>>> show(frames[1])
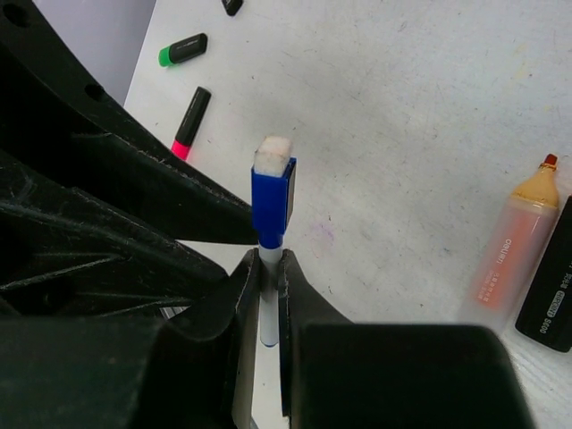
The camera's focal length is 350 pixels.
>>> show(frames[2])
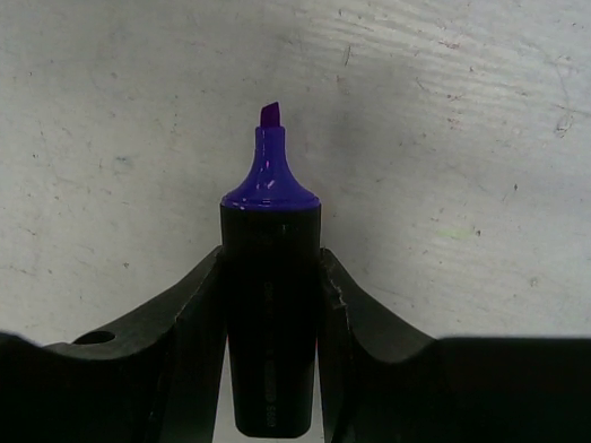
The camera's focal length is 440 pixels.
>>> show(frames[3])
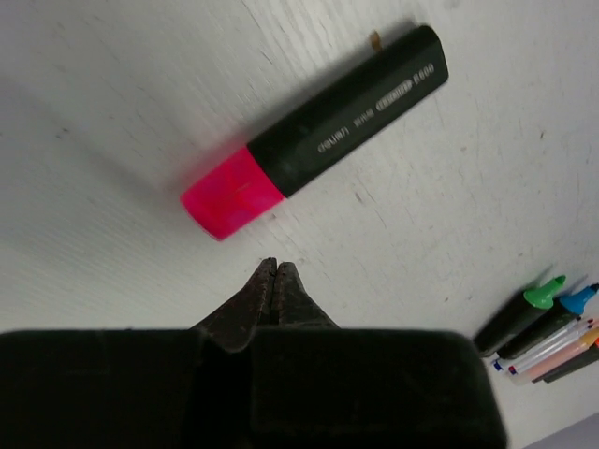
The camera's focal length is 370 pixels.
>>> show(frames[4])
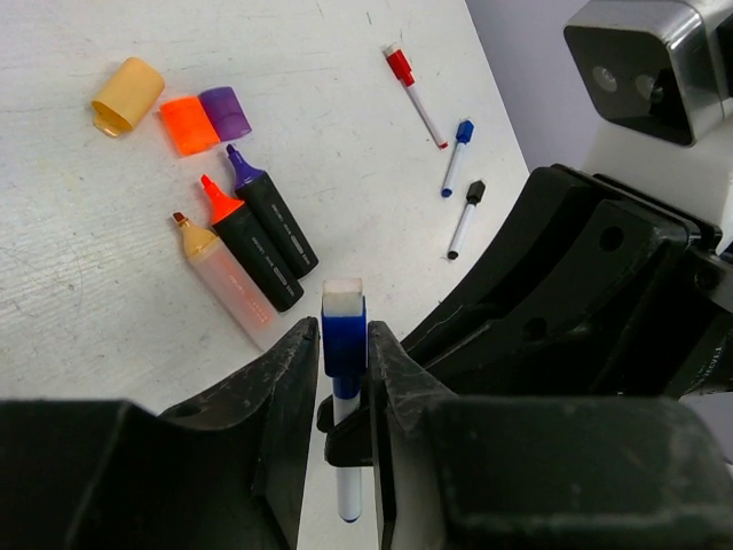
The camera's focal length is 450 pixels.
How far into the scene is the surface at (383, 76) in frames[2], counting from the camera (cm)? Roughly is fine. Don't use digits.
thirteen centimetres
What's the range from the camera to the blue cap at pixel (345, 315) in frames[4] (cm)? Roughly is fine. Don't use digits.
thirteen centimetres
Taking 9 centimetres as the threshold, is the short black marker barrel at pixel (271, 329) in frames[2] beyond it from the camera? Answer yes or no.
yes
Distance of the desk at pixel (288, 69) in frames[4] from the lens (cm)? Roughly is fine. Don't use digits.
thirty-five centimetres
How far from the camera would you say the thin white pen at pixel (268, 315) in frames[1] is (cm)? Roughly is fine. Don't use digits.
sixteen centimetres
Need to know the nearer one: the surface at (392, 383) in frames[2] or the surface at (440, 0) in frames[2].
the surface at (392, 383) in frames[2]
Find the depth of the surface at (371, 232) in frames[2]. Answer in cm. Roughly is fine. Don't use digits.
fifteen centimetres
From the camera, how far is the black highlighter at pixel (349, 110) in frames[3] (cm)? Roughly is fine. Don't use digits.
twelve centimetres
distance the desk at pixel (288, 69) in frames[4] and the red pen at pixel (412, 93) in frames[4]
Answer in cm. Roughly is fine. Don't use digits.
fifteen centimetres
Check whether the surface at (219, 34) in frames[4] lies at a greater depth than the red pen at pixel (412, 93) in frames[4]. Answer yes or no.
no
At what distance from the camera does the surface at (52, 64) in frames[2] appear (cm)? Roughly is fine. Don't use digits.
fifteen centimetres
